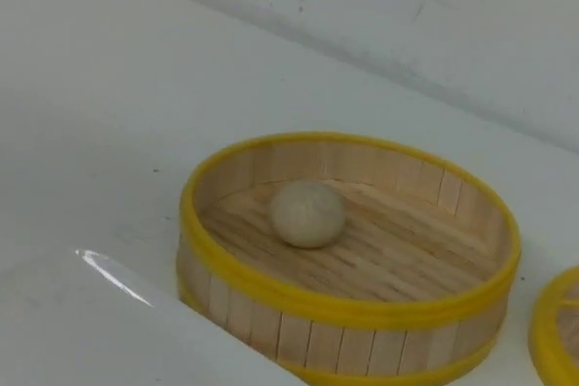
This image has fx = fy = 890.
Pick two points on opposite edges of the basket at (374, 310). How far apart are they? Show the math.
True size: about 20.4 cm
Opposite edges: (181, 224), (507, 304)
Size in the image = sqrt((507 - 181)^2 + (304 - 224)^2) = 336 px
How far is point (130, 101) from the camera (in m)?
0.805
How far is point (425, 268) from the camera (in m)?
0.597
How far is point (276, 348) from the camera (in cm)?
50.8
